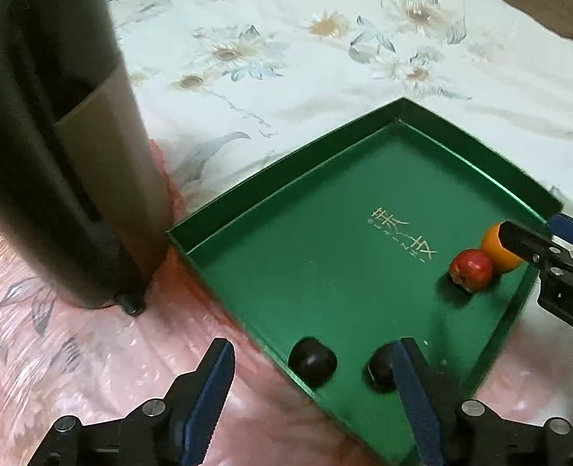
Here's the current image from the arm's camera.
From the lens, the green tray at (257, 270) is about 234 mm away.
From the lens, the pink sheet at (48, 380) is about 174 mm away.
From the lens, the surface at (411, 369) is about 89 mm away.
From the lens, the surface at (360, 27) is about 484 mm away.
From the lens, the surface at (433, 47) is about 458 mm away.
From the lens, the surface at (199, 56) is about 450 mm away.
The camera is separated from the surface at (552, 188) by 280 mm.
